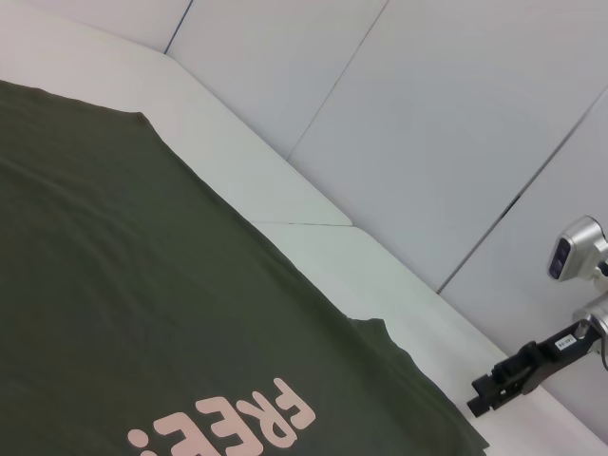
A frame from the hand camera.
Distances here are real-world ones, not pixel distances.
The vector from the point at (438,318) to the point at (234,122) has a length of 535 mm.
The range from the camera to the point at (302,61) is 1066 mm.
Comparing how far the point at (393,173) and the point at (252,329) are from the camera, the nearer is the point at (252,329).
